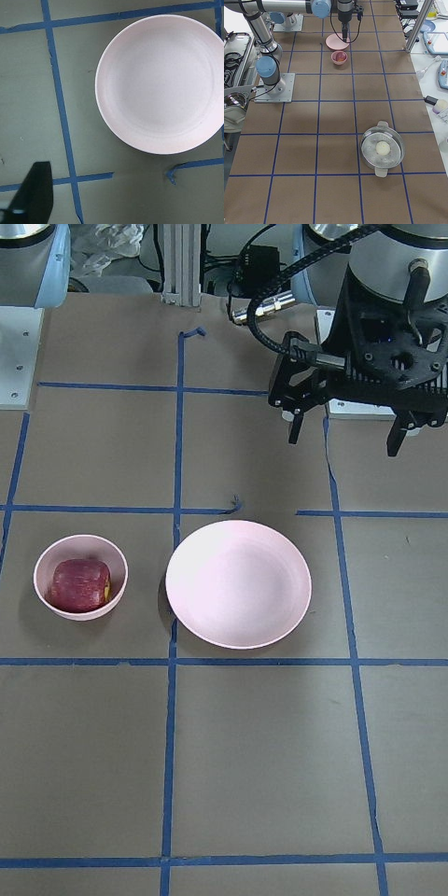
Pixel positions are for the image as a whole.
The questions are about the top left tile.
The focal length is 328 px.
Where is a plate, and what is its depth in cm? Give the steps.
Pixel: (166, 83)
Opposite edges: (166, 15), (166, 154)
Size in the image = 154 − 15 = 139 px
Real size ≈ 19.8 cm
Depth = focal length × real size / size in the image = 328 × 19.8 / 139 = 46.7 cm
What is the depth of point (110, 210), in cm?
52.1
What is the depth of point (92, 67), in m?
0.47
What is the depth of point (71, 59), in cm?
47.1
